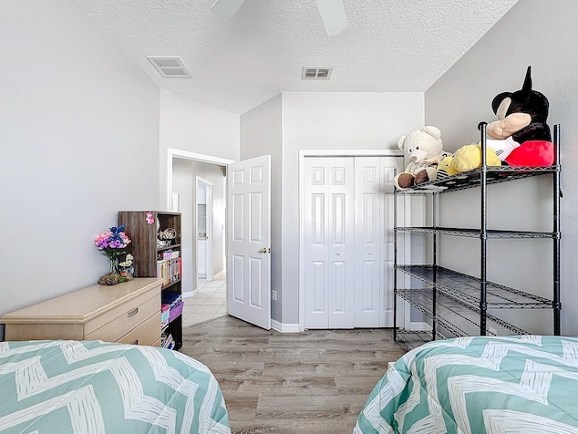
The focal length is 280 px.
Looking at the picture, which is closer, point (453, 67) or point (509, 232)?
point (509, 232)

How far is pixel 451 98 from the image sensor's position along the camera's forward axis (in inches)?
101

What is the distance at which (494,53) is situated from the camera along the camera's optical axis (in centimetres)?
202

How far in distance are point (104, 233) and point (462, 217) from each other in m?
2.86

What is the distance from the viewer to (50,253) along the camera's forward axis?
166cm

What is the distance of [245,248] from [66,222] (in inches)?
71.2

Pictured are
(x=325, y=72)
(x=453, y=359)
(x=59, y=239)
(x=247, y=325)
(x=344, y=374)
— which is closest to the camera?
(x=453, y=359)

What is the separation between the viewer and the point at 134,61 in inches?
97.8

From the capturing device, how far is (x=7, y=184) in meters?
1.40

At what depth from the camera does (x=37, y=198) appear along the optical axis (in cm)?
157

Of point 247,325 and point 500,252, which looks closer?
point 500,252

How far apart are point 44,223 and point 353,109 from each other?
2823 millimetres

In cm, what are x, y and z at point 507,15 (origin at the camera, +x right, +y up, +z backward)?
(148, 136, -190)

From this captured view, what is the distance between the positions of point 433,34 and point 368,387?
2660 mm

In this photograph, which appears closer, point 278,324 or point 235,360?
point 235,360

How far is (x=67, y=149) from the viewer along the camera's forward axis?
1.78 m

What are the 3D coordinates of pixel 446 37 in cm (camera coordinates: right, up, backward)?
(121, 138, -216)

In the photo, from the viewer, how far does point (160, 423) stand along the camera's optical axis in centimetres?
86

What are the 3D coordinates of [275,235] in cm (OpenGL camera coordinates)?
(-15, -21, -316)

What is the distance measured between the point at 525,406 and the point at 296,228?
2.44 meters

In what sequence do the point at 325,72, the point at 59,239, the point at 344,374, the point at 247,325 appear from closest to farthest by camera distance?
the point at 59,239 < the point at 344,374 < the point at 325,72 < the point at 247,325

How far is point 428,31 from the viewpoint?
2.09 m

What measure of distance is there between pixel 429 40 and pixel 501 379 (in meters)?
2.36
